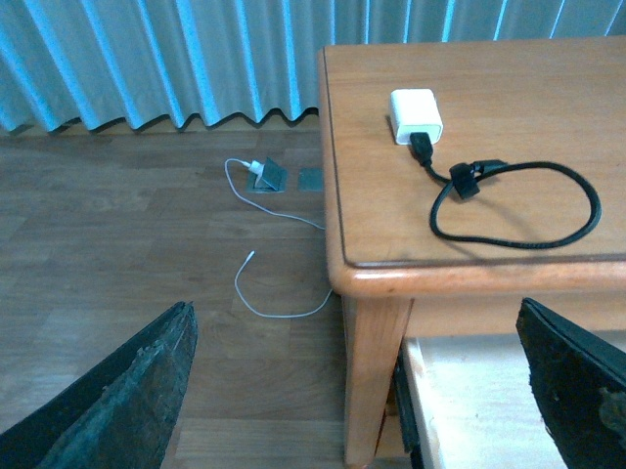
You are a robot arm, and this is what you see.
Does the charger at column 416, row 116 appear on the left or right relative to the tool tip? -> right
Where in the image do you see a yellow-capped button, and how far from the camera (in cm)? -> No yellow-capped button visible.
